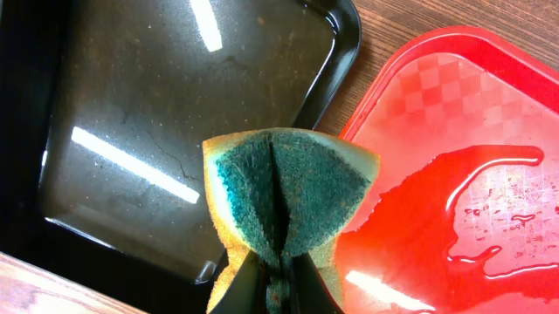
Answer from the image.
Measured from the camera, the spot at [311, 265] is 0.07 m away.
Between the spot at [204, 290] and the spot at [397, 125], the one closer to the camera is the spot at [397, 125].
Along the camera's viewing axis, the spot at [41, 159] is 0.23 m out.
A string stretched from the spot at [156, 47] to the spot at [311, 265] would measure 0.19 m.
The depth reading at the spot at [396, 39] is 0.19 m.
